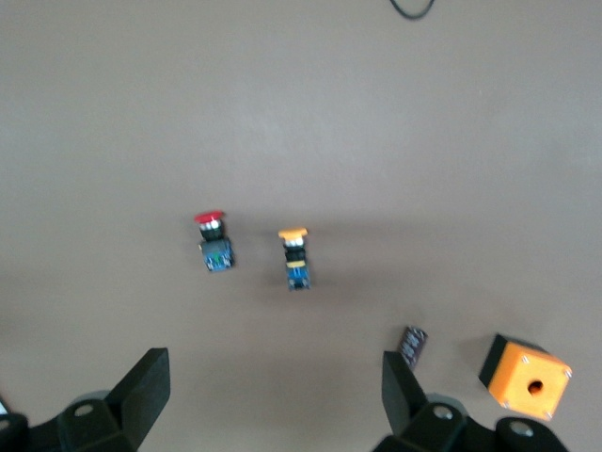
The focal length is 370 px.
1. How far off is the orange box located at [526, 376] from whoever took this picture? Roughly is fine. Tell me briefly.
0.47 metres, roughly.
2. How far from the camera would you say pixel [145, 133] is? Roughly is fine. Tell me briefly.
About 0.49 metres.
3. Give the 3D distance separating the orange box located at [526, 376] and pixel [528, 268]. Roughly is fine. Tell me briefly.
About 0.14 metres.
